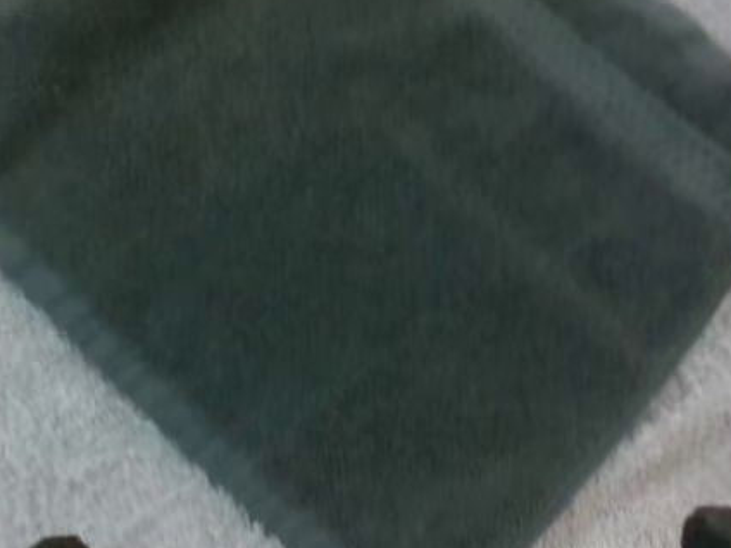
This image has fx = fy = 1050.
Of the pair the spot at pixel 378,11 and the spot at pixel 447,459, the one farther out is the spot at pixel 378,11.
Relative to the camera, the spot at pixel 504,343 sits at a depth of 14 inches.
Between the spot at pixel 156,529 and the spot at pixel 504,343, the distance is 5 inches.
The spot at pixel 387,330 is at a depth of 13 inches.
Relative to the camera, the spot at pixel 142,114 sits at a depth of 13 inches.
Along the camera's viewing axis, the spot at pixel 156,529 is 11 inches out.
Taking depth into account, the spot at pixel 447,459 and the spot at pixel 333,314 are 2 inches apart.
